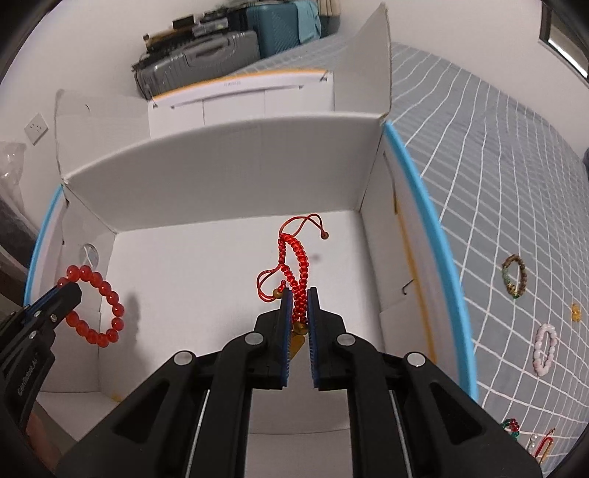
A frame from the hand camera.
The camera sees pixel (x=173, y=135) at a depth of 14 cm.
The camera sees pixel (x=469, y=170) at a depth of 31 cm.
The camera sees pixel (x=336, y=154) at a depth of 17 cm.
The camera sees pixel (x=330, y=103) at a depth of 33 cm.
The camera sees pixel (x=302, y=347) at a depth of 18 cm.
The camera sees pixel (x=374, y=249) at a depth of 20 cm.
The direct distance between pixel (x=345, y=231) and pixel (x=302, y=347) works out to 12 cm.
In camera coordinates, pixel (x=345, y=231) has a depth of 23 cm.
